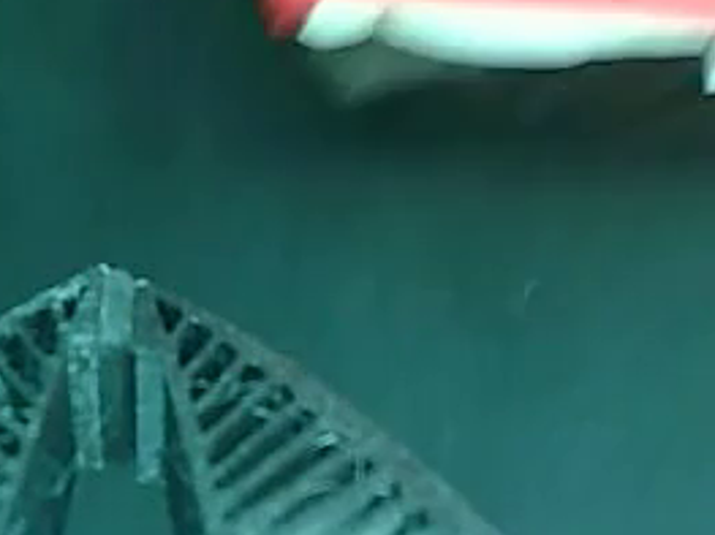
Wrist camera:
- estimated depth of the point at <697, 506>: 315 mm
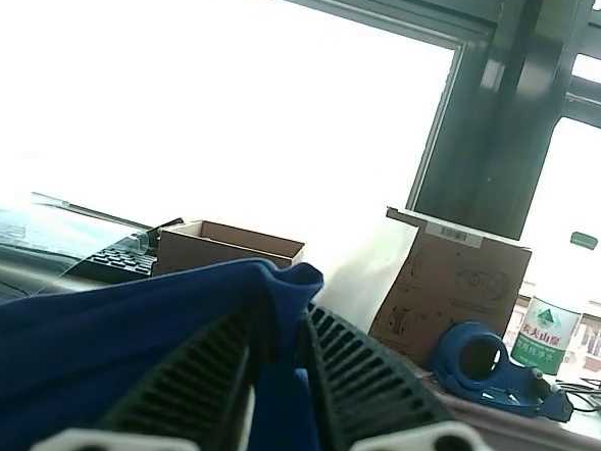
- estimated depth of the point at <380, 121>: 771 mm
